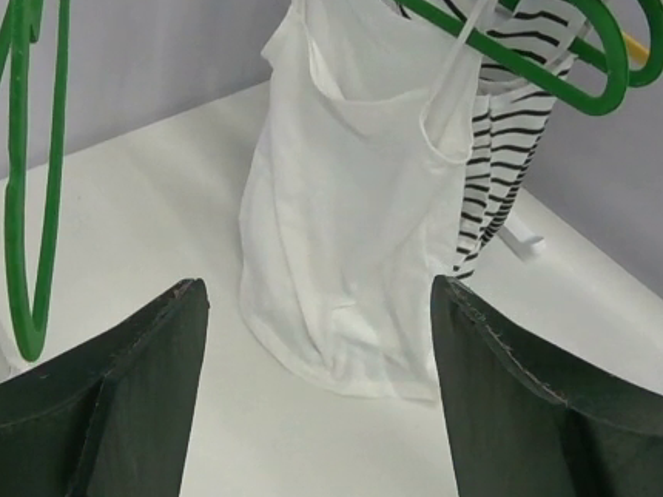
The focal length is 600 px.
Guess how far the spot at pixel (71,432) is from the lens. About 71 millimetres.
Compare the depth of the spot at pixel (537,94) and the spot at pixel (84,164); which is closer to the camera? Pretty sure it's the spot at pixel (537,94).
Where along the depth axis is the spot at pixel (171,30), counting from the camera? About 759 millimetres from the camera.
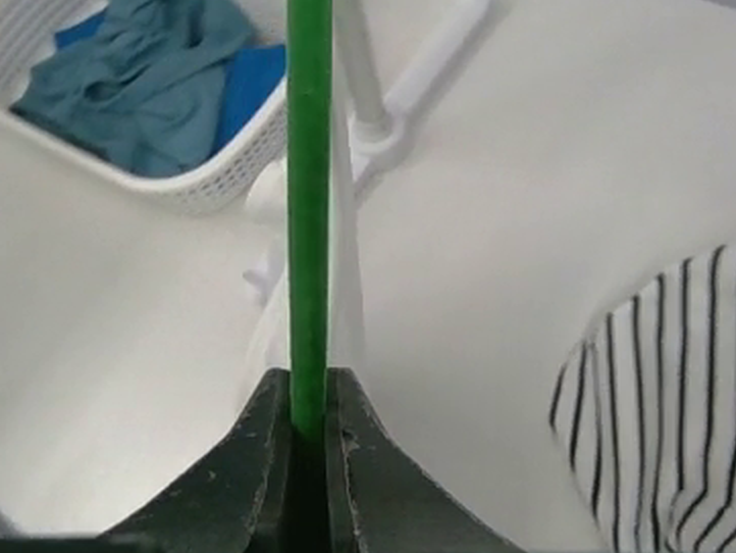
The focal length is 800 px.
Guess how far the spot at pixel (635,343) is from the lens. About 549 millimetres.
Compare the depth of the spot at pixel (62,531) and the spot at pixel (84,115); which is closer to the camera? Pretty sure it's the spot at pixel (62,531).
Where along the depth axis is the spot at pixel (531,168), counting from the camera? About 686 millimetres from the camera.
